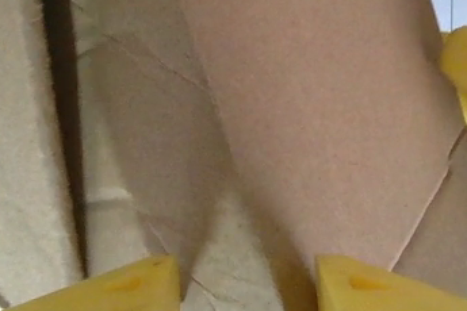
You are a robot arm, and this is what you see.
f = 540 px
Along the gripper's pointing direction, the cardboard at pixel x=271, y=122 lies ahead of the fingertips by 0.020 metres.
Seen from the wrist camera, the cardboard at pixel x=271, y=122 is offset from the fingertips by 0.006 metres to the right.
